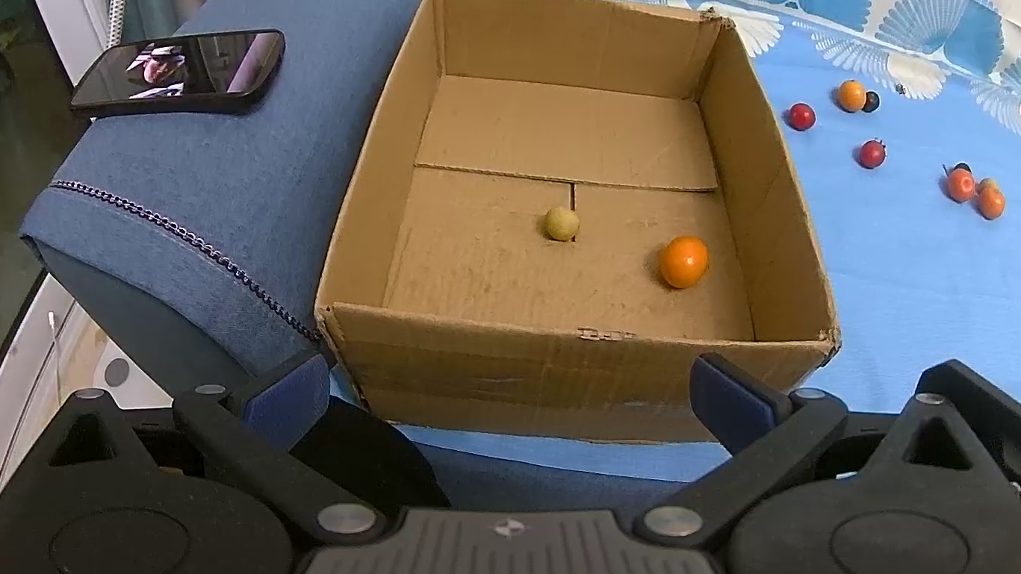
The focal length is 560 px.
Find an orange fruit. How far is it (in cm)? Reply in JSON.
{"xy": [683, 262], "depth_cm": 38.3}
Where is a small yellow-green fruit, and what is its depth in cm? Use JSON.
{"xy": [560, 222], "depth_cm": 42.5}
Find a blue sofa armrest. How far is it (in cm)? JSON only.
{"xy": [244, 172], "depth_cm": 30.6}
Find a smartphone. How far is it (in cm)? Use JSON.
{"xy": [177, 73], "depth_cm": 31.7}
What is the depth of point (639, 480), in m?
0.344
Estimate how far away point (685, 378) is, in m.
0.285
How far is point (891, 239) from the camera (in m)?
0.473
